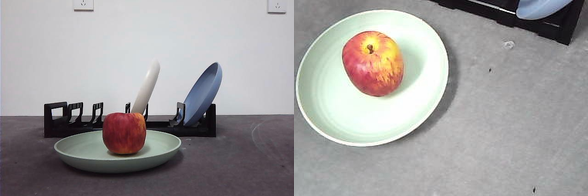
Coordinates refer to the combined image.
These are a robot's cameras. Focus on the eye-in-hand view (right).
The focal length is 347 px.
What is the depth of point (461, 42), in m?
0.473
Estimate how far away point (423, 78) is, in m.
0.457
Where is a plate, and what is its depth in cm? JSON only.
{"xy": [343, 113], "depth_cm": 45.1}
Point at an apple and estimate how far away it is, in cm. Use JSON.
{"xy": [372, 64], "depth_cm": 39.6}
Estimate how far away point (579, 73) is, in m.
0.432
